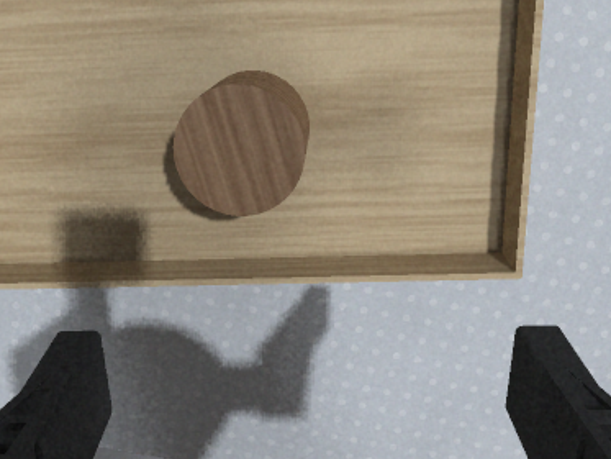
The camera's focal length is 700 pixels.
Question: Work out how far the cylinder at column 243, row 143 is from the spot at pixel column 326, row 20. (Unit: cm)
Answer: approximately 6.8 centimeters

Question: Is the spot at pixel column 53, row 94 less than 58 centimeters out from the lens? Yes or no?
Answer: yes

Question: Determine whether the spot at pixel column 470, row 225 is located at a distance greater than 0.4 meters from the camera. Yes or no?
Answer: no

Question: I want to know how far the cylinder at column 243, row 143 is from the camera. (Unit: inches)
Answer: approximately 9.5 inches

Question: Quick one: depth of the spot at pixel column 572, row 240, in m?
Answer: approximately 0.302 meters

